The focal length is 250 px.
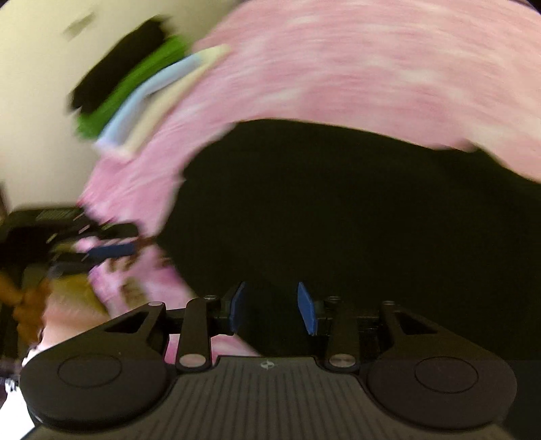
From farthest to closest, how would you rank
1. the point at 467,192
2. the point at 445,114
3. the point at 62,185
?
1. the point at 62,185
2. the point at 445,114
3. the point at 467,192

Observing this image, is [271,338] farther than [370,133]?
No

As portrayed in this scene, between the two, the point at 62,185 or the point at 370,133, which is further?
the point at 62,185

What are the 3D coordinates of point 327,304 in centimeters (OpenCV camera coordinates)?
(2.4, 3.0, 9.7)

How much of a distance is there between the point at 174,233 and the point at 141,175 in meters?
0.167

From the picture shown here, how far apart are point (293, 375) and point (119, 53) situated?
499 millimetres

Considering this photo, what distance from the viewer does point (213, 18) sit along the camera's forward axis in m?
1.151

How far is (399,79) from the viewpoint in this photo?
0.219m

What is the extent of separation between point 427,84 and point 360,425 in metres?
0.298

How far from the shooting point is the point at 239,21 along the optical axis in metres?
0.499

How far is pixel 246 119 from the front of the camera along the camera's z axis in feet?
0.994

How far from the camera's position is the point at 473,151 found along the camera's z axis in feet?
0.514

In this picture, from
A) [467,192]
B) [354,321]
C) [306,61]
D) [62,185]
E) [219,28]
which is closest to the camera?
[354,321]

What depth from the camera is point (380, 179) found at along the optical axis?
0.187 meters

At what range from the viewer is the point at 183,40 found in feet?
1.241

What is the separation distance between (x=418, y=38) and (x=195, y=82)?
1.327 ft

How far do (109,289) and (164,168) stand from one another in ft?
0.638

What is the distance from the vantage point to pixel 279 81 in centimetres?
30.8

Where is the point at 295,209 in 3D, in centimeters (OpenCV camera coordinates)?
(2.2, -1.8, 21.2)

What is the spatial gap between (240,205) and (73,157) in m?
1.368

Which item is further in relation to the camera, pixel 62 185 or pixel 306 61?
pixel 62 185

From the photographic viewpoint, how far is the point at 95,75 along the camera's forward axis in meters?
0.293

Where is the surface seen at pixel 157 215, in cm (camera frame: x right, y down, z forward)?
(-14.3, -2.1, 30.3)
